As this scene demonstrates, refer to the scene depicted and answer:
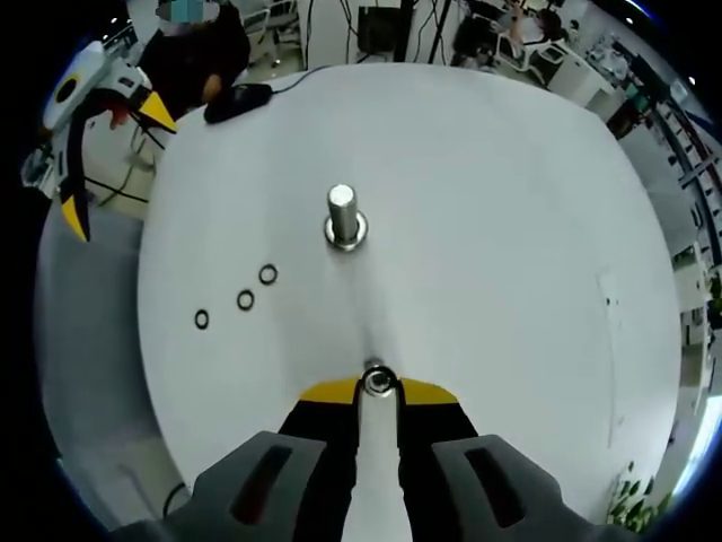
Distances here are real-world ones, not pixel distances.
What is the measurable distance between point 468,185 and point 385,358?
0.192 m

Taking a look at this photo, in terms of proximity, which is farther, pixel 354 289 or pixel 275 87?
pixel 275 87

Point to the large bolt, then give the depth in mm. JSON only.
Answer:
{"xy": [346, 217], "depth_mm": 153}

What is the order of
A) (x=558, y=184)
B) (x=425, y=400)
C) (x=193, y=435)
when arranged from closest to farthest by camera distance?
(x=425, y=400)
(x=193, y=435)
(x=558, y=184)

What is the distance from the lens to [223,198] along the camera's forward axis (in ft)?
0.695

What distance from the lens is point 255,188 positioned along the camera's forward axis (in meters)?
0.215

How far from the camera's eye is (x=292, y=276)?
0.638 ft

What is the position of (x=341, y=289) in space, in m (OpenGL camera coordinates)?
(-0.023, -0.011, -0.193)

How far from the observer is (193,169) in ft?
0.728

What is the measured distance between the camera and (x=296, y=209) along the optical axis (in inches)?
8.28

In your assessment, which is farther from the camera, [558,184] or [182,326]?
[558,184]

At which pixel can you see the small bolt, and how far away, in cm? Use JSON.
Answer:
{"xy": [377, 382], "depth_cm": 12.1}

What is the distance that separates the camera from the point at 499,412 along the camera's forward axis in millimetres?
170

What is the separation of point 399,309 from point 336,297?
2.04 inches

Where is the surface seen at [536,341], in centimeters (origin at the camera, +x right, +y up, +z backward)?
(16.4, -6.4, -18.8)

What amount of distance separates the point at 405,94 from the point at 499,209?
21.2cm

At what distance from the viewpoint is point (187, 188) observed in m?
0.215

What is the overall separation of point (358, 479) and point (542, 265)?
276 millimetres

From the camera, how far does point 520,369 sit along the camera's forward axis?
18.1 centimetres
